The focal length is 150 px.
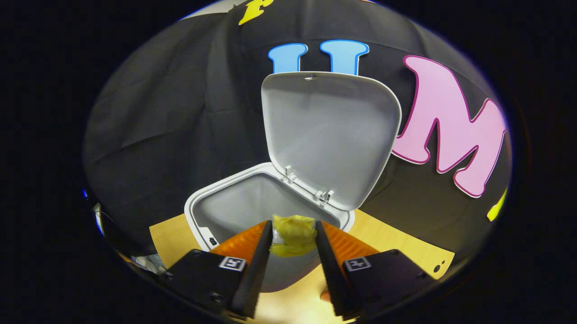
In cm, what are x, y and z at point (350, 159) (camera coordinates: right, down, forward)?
(7.1, -0.9, 15.7)

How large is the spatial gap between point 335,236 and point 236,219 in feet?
0.87

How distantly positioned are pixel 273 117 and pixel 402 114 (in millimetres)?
272

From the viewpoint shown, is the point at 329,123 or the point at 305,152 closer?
the point at 329,123

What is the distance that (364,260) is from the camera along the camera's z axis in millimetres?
57

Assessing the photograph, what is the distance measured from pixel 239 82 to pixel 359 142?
57.8 cm

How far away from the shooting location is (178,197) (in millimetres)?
935

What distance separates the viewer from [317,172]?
214 millimetres

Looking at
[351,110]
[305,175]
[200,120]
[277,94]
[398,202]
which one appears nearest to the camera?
[351,110]

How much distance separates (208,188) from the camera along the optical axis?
224mm

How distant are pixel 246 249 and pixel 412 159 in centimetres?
36.7

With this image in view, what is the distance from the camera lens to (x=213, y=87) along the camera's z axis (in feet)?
1.70

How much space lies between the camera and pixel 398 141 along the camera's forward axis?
10.14 inches

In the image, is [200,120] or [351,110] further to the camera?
[200,120]

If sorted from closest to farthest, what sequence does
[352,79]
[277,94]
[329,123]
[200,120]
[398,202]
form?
[352,79]
[329,123]
[277,94]
[398,202]
[200,120]

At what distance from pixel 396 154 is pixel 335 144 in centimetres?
23.1

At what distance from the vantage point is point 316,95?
0.474ft

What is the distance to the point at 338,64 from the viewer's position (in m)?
0.28

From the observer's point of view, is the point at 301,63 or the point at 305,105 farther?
the point at 301,63

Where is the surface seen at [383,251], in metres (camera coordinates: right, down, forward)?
(0.318, 0.327, 0.327)

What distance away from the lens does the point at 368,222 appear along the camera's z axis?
1.463 feet

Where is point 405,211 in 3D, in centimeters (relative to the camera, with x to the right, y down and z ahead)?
(36.4, 16.0, 32.2)

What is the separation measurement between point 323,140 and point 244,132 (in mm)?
557
